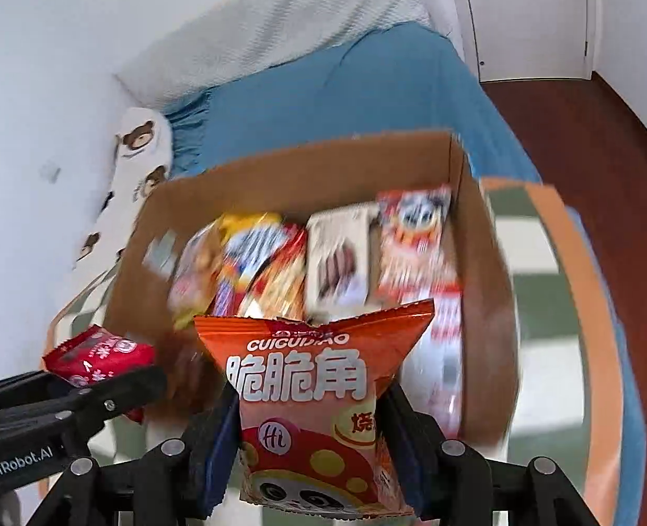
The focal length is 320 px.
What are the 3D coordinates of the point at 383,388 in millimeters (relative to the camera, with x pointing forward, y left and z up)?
(85, -17, -35)

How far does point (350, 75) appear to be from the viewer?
1081 millimetres

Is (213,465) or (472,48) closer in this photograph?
(213,465)

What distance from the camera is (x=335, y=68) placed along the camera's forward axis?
113.7cm

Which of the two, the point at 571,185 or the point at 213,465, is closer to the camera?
the point at 213,465

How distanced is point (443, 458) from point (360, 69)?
1.295 m

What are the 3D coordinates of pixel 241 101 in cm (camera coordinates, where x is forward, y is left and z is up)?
(126.2, 35.1, 72.0)

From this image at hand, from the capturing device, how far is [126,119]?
4.195ft

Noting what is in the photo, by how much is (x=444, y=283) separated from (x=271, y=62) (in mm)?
1518

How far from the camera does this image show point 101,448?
32.6cm

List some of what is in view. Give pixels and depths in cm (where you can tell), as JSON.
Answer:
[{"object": "orange snack bag", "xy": [309, 397], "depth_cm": 8.5}, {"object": "red-brown floor", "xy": [628, 167]}, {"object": "box", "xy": [314, 167], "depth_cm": 30.9}, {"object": "red packet", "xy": [100, 361], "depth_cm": 14.8}]

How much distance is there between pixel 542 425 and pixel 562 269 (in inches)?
6.23

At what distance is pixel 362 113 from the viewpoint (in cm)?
95.3

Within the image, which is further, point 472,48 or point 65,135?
point 472,48

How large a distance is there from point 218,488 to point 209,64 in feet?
5.738

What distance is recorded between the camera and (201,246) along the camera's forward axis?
34.4cm

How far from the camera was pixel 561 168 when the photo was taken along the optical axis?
1.127m

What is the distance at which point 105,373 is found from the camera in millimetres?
145
